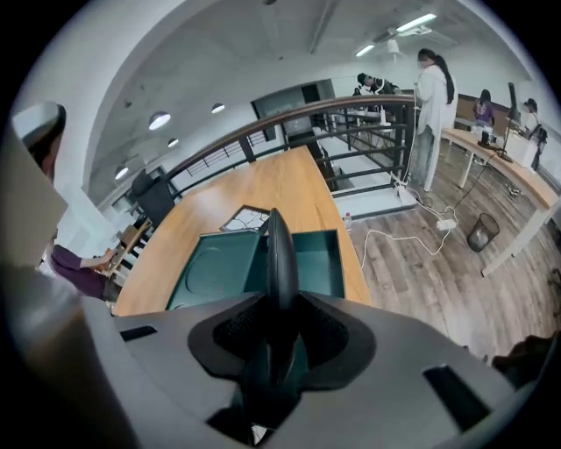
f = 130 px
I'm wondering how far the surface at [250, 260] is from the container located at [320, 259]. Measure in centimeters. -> It's about 11.6 centimeters.
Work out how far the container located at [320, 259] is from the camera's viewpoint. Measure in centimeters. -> 21.9 centimeters or so.
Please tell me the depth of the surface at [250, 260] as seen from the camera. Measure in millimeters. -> 185 millimeters.
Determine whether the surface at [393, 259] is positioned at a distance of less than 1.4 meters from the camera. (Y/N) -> Y
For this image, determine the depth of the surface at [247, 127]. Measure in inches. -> I'd estimate 31.2 inches.
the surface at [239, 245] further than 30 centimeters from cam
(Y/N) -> N
